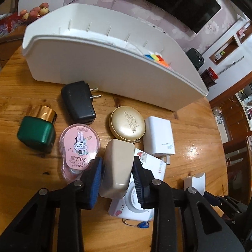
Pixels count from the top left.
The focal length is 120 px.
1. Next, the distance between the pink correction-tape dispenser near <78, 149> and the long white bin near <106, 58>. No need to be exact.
0.10 m
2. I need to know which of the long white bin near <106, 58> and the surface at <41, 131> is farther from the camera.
The long white bin near <106, 58>
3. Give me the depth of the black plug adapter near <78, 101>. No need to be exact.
0.13 m
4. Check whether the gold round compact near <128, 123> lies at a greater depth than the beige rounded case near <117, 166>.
Yes
